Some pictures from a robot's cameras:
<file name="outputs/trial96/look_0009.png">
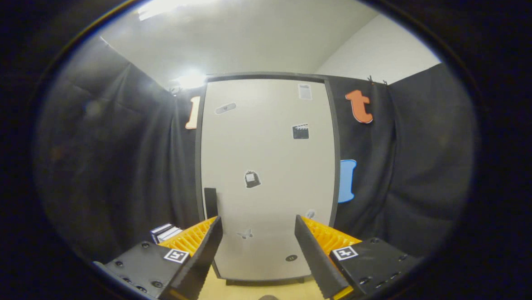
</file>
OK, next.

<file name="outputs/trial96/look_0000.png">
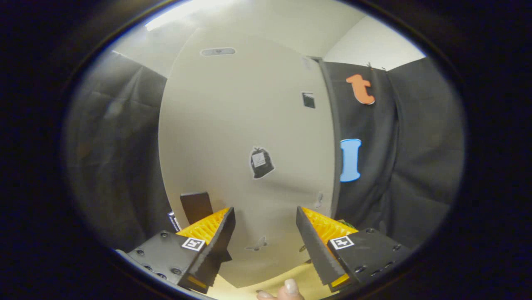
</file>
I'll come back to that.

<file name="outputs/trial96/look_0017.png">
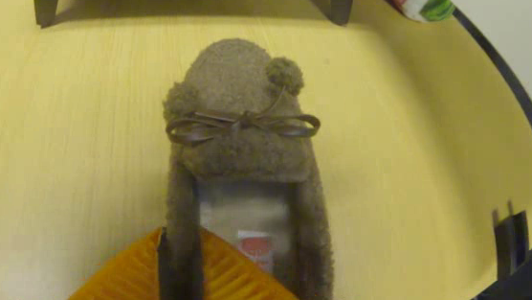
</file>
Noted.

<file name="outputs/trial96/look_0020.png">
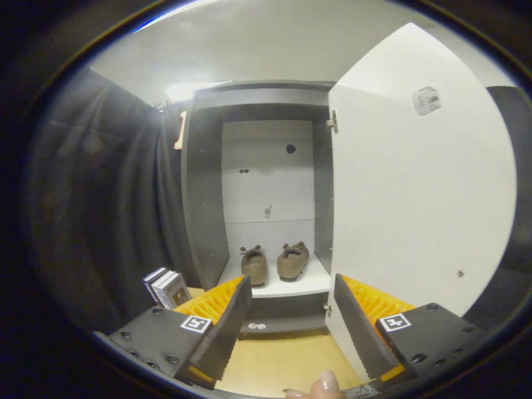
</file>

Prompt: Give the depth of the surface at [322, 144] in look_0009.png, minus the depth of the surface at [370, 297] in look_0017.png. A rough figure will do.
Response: 16 cm

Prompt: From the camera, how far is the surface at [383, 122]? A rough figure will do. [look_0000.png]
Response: ~64 cm

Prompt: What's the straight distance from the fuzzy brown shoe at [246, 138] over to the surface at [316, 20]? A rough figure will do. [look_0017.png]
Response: ~25 cm

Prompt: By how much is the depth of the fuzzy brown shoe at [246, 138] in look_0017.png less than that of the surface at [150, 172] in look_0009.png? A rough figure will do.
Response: 66 cm

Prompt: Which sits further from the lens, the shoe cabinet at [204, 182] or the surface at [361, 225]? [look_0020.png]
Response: The shoe cabinet at [204, 182]

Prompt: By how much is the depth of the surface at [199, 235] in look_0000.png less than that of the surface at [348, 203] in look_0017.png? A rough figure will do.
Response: 15 cm

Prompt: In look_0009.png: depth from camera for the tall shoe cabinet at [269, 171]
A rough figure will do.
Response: ~35 cm

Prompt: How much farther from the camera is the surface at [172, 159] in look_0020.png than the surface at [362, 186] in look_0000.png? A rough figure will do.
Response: 18 cm

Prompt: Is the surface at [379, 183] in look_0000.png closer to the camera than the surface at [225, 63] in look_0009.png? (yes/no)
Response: Yes

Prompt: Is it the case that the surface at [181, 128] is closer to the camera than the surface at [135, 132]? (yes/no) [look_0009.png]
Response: No

